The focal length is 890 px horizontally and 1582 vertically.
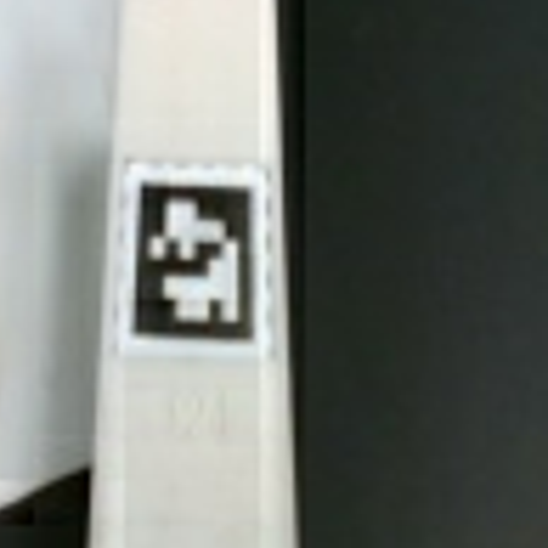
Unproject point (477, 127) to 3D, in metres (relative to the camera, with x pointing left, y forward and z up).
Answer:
(-0.047, 0.210, 0.019)

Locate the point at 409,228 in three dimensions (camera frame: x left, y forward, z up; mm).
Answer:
(-29, 197, 5)

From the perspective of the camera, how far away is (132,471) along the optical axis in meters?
0.132

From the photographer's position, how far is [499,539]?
6.61 inches

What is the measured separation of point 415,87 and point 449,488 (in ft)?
0.211

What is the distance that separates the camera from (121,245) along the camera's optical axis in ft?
0.488

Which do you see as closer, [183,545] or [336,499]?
[183,545]

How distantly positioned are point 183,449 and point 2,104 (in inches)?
3.61

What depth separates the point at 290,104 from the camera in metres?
0.209

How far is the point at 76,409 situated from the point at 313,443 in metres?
0.046

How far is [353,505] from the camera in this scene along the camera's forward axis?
0.168 metres

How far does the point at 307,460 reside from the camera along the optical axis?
0.171 meters

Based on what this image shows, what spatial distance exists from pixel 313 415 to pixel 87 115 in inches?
2.68

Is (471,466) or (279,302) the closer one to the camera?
(279,302)

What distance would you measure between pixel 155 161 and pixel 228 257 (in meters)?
0.018

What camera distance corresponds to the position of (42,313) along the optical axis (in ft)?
0.592

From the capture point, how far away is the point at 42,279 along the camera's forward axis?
0.184 m

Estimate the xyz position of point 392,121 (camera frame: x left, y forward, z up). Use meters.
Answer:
(-0.027, 0.209, 0.020)

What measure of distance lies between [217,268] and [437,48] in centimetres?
9.2

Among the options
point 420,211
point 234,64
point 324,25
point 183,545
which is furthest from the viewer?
point 324,25

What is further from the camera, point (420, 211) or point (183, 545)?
point (420, 211)

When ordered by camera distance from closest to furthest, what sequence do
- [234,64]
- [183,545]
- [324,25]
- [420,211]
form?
[183,545], [234,64], [420,211], [324,25]

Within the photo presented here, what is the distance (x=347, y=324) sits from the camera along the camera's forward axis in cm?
18.5
